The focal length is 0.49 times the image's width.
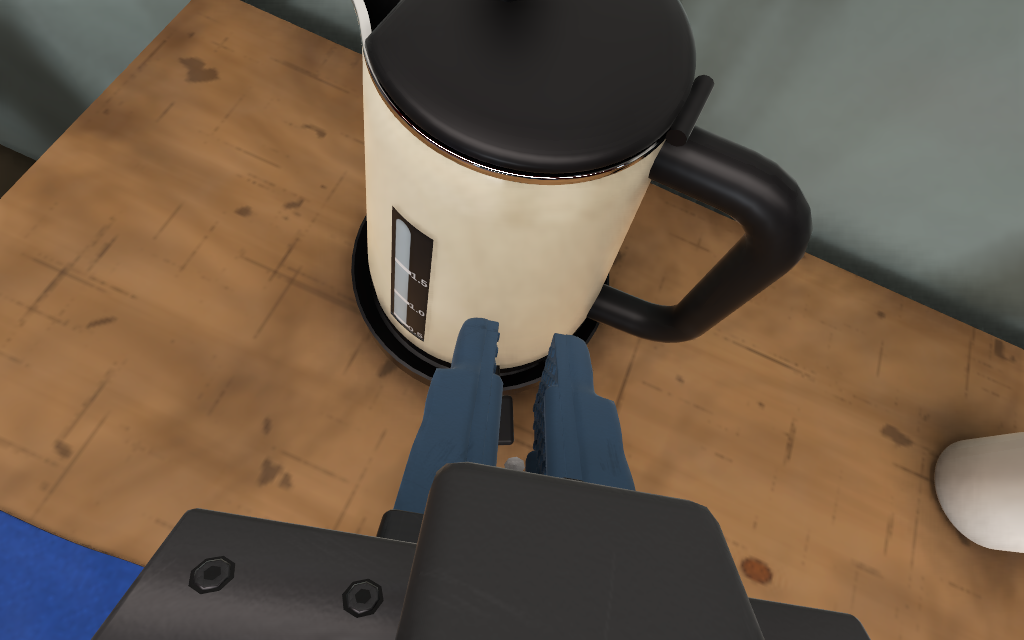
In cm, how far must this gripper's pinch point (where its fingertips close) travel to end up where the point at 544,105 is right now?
8.2

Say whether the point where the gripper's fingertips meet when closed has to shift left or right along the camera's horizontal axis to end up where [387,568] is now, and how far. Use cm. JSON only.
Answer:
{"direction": "left", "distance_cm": 1.8}

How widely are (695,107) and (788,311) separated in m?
0.289

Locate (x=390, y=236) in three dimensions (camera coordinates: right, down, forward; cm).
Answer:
(-5.6, -3.8, 23.6)

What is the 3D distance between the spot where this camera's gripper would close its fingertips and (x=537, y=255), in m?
0.063

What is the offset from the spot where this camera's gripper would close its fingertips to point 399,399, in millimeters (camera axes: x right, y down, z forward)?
(-77, 39, 186)

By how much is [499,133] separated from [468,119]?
0.010 metres

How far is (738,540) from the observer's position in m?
0.344

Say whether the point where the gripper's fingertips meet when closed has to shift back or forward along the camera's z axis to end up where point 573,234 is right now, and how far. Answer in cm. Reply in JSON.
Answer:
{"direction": "forward", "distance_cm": 4.1}

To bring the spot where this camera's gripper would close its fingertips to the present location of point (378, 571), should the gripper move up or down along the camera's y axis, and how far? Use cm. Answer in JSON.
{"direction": "down", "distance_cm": 1.8}

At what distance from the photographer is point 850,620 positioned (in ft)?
0.238

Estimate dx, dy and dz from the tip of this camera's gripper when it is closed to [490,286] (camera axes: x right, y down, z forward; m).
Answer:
(-0.011, -0.029, 0.070)

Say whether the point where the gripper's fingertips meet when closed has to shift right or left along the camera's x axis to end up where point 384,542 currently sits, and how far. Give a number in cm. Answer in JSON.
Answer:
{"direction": "left", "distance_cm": 1.9}

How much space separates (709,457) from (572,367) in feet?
0.884

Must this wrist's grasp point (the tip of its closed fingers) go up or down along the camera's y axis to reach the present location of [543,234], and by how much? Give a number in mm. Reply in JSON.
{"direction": "up", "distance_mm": 46}

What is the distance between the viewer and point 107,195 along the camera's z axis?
36.3cm

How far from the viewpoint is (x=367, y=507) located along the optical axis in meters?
0.320

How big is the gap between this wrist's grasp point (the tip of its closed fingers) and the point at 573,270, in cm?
8.3

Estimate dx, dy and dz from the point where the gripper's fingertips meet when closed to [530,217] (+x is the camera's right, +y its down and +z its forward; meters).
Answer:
(0.005, -0.050, 0.025)

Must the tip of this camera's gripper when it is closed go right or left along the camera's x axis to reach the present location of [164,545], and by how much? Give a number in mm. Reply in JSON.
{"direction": "left", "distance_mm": 44}
